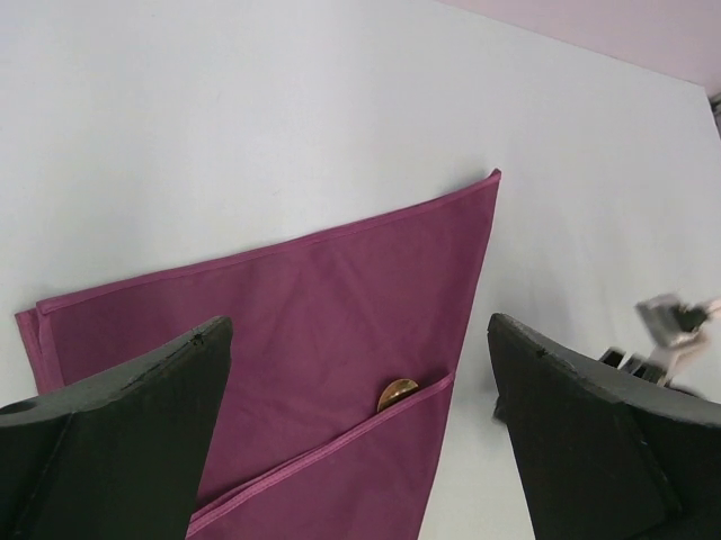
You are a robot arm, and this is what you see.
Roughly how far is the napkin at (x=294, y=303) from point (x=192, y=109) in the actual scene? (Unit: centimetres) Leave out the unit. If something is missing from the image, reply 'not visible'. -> 19.3
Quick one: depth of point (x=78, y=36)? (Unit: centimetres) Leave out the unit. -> 36.0
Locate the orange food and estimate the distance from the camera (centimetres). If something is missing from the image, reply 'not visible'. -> not visible
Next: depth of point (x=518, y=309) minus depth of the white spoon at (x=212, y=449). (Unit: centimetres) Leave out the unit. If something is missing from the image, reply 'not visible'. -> not visible
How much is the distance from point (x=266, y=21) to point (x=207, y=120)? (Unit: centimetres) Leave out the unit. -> 13.2
